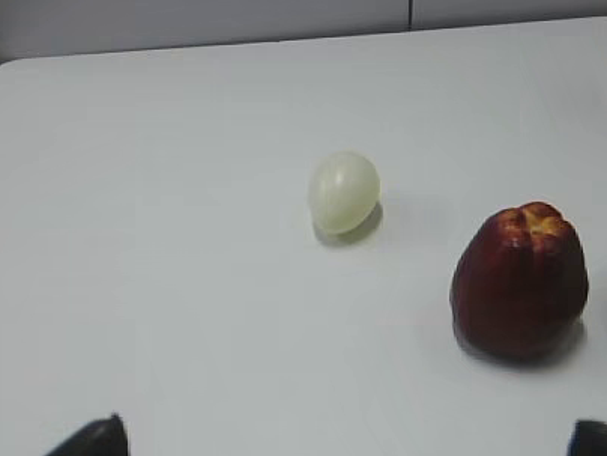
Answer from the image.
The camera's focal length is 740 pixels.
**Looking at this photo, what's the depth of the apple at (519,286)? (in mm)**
About 388 mm

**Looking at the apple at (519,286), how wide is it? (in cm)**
About 7.0 cm

